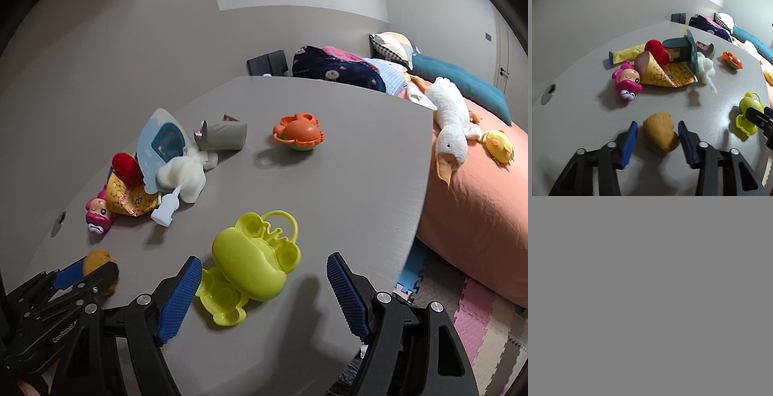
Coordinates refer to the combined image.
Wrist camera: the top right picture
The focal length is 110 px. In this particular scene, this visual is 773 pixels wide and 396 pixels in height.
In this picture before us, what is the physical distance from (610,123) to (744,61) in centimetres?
40.7

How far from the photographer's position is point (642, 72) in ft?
0.483

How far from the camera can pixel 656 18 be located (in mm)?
387

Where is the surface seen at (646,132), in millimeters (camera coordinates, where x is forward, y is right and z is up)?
(107, -6, -36)

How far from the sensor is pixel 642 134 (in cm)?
12.5

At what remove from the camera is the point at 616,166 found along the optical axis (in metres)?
0.061

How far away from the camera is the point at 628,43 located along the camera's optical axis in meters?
0.273

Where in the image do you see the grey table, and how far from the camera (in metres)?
[579,119], 0.135 metres

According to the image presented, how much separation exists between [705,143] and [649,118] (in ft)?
0.200

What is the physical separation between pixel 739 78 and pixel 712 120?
0.501ft

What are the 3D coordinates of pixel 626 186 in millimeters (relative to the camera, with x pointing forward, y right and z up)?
(86, -30, -96)

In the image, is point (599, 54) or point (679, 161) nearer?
point (679, 161)

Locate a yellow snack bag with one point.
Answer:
(666, 74)

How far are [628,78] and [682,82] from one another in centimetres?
7.8

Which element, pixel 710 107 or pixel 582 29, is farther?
pixel 582 29

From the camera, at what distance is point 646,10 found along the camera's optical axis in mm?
320

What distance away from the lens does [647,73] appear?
143mm

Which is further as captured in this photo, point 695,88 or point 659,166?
point 695,88

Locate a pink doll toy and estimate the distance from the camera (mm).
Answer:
(626, 85), 130 mm

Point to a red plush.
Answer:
(656, 51)

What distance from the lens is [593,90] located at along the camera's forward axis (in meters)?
0.169
